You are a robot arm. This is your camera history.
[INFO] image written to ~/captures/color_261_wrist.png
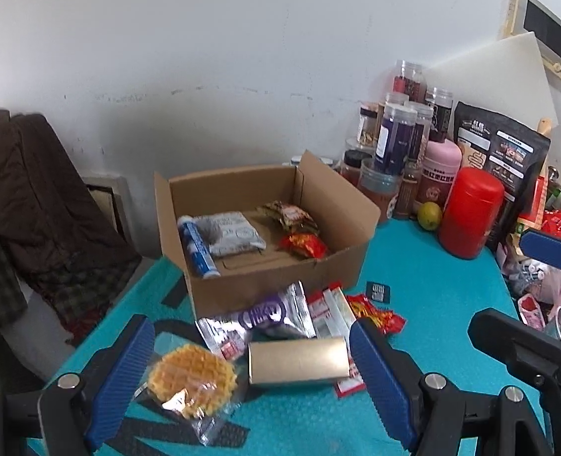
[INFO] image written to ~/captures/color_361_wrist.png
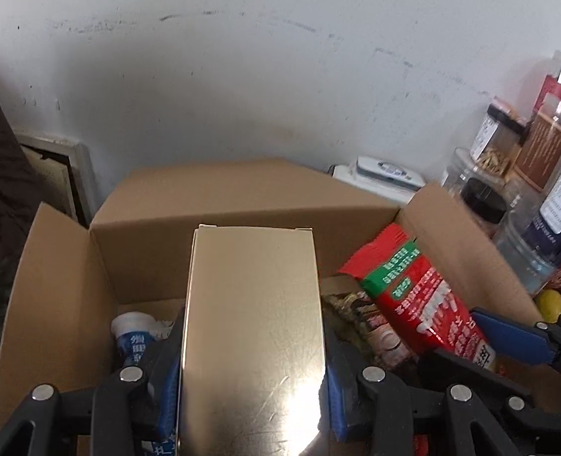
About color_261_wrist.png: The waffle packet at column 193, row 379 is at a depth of 25.6 centimetres.
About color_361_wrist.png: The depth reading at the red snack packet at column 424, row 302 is 12.0 centimetres.
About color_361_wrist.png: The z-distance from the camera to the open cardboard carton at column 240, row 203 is 20.5 centimetres.
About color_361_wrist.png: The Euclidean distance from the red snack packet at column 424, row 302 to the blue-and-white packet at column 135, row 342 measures 16.3 centimetres.
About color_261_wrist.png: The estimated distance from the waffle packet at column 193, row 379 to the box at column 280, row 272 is 14.8 centimetres.
